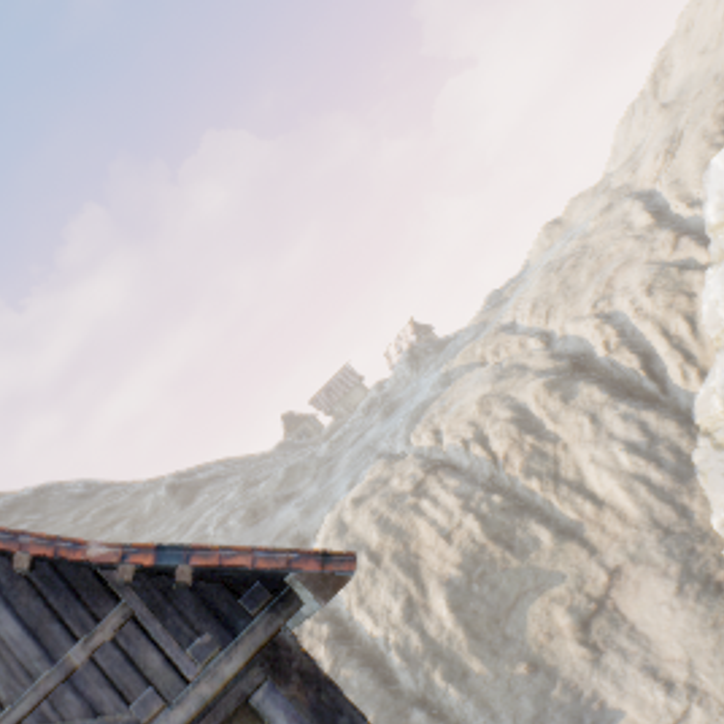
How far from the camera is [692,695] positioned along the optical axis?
2772 cm

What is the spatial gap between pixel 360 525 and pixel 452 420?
7864 mm

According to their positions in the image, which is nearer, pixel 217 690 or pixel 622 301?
pixel 217 690

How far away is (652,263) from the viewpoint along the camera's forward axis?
147 ft

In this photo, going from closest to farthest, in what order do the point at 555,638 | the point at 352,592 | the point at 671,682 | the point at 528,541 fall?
the point at 671,682 < the point at 555,638 < the point at 528,541 < the point at 352,592

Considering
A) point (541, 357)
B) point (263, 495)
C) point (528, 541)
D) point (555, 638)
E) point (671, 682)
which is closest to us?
point (671, 682)

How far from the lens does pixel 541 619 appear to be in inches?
1332

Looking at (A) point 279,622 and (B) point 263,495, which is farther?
(B) point 263,495

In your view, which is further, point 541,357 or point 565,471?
point 541,357

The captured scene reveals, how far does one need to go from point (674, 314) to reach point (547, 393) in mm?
6480

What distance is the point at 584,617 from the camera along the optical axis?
32.7 metres

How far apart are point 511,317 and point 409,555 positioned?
2373cm

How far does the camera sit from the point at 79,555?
462cm

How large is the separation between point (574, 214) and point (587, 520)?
132ft

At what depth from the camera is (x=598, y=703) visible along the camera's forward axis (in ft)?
97.5

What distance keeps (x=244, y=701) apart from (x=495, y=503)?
3618 centimetres

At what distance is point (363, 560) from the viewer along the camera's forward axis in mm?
43758

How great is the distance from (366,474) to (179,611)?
4947cm

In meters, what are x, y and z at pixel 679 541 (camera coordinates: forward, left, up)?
(32.41, -10.06, -5.84)

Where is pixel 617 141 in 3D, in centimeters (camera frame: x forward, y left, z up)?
(8180, -2148, 1981)

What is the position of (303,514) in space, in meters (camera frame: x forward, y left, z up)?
(59.02, 4.40, -10.03)

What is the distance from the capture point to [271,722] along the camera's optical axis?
4929 mm

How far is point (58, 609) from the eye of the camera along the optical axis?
473cm
